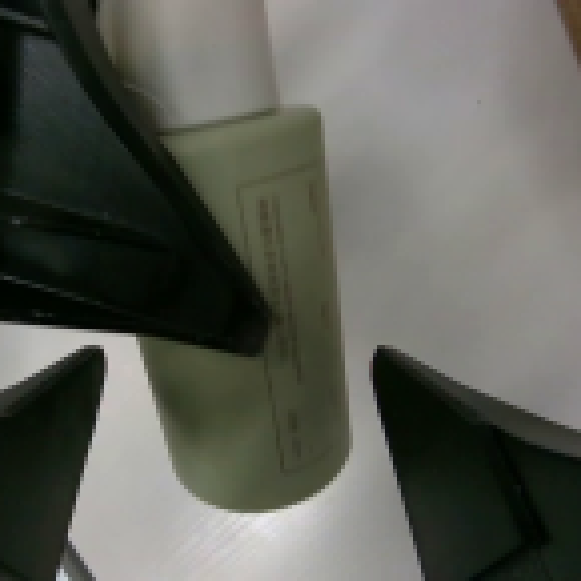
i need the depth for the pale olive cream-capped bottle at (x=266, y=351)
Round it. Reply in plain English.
The estimated depth of the pale olive cream-capped bottle at (x=266, y=351) from the camera is 13 cm.

